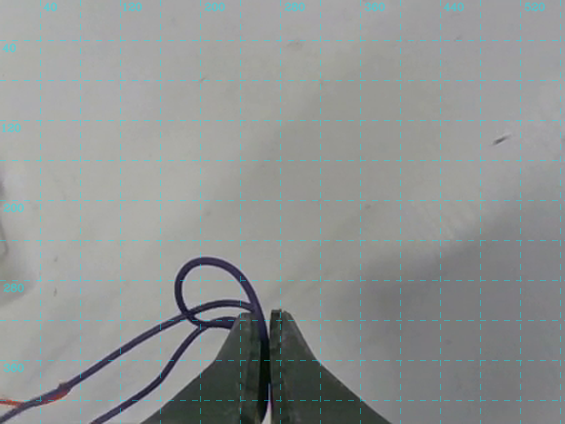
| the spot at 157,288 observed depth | 25.7 cm |
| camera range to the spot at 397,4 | 21.4 cm |
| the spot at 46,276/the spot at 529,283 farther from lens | The spot at 46,276 |
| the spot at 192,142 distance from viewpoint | 25.1 cm |
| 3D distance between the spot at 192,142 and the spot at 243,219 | 4.2 cm |
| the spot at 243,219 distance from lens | 23.9 cm |
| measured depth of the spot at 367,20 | 21.9 cm |
